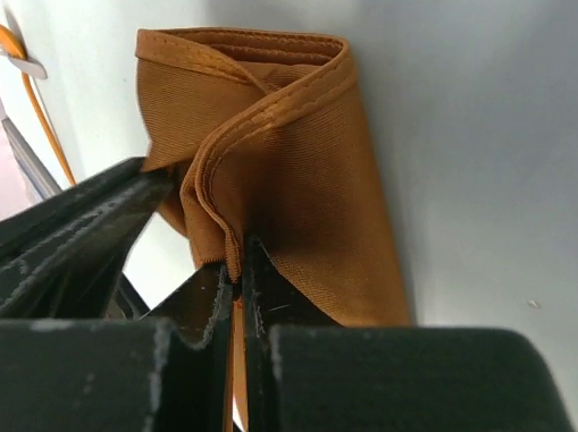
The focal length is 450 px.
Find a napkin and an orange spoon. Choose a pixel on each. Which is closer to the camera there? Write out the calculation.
Napkin: at (295, 161), depth ≈ 12.0 cm
Orange spoon: at (14, 41), depth ≈ 38.0 cm
Depths: 12.0 < 38.0
Closer to the camera: napkin
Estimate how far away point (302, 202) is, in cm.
12.6
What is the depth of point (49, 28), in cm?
31.3
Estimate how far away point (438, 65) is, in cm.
9.9
